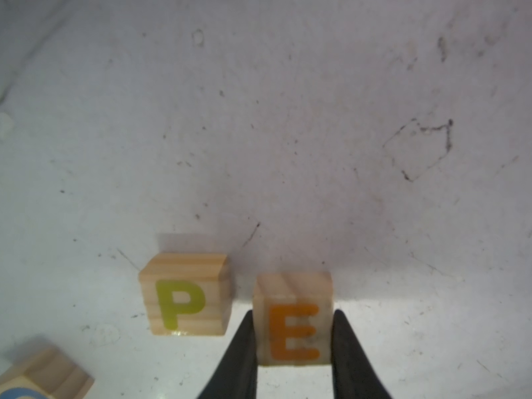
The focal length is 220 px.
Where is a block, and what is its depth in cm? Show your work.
Pixel: (291, 297)
Edges: (253, 319), (332, 319)
Size in pixels = 332 - 253 = 79 px
Actual size ≈ 2.9 cm
Distance from the camera = focal length × actual size / size in pixels = 220 × 2.9 / 79 = 8.1 cm
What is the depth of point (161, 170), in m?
0.085
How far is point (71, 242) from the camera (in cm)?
9.5
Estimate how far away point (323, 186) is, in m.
0.088
